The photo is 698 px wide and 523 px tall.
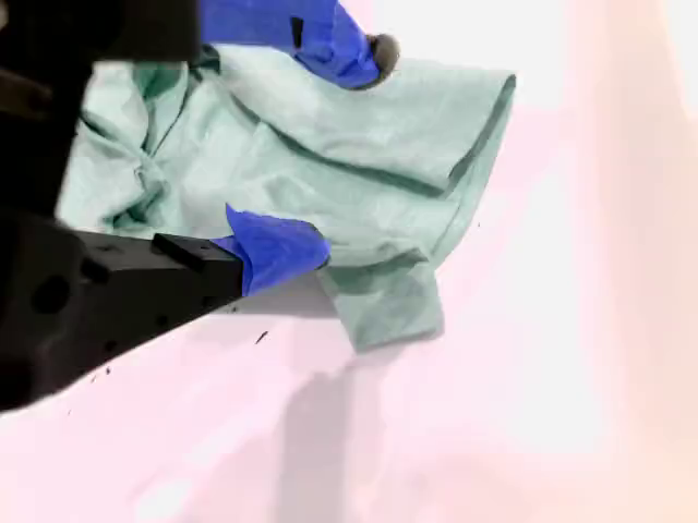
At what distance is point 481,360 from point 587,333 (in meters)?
0.040

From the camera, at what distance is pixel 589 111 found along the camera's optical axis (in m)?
0.200

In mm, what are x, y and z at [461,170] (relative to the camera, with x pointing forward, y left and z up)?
(202, -38, 39)

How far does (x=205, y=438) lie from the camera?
20.4cm

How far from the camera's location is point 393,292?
18.4cm

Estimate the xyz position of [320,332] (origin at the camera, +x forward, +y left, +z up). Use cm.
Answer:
(20.4, 2.3, -3.9)

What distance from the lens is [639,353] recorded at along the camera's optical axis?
169 millimetres

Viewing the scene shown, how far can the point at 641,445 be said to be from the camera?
0.161m

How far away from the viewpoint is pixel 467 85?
20.2cm

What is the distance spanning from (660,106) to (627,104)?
0.038 ft

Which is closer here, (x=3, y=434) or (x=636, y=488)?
(x=636, y=488)

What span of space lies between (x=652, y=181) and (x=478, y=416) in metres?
0.120

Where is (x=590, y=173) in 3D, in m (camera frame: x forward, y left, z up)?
(0.192, -0.088, 0.035)

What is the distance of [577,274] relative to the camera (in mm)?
182

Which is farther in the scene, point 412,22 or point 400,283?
point 412,22

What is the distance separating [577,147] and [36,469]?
0.288 meters

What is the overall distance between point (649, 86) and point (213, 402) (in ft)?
0.772

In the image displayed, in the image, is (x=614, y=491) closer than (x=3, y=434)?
Yes

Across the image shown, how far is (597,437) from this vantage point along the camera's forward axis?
165 millimetres

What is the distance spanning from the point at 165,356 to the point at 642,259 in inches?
8.19

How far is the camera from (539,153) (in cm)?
20.1
